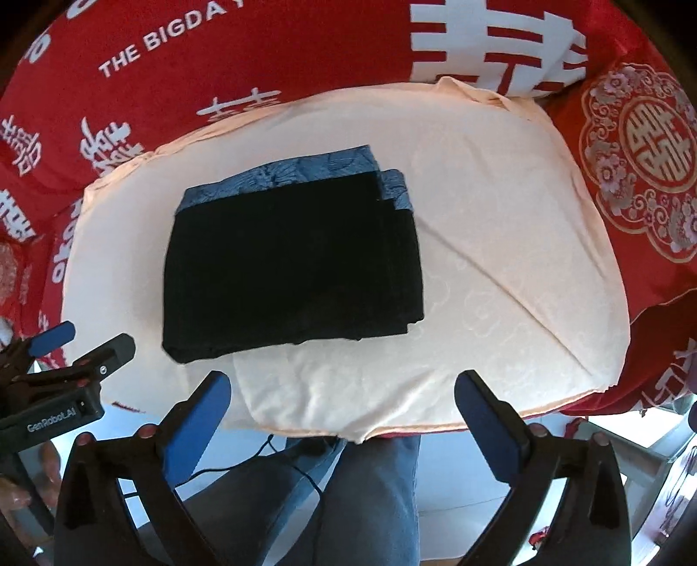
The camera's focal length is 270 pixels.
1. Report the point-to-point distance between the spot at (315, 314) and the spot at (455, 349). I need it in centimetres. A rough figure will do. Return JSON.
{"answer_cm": 17}
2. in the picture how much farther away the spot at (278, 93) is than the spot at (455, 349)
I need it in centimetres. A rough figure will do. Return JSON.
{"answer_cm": 5}
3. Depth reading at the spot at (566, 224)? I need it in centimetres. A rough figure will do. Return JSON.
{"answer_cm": 28}
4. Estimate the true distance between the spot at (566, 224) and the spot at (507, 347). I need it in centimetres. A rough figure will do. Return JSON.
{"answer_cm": 21}
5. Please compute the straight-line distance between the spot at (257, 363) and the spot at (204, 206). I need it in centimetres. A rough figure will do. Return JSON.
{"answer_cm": 20}
